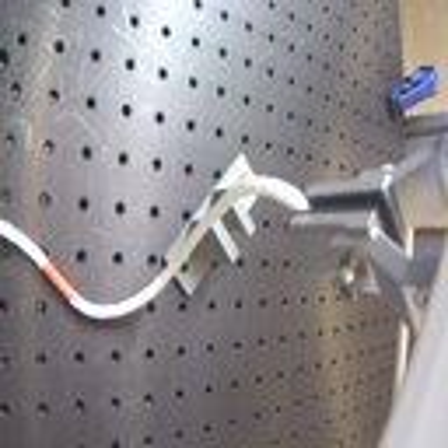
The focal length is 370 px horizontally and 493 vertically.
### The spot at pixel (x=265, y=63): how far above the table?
~0.0cm

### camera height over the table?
~23.0cm

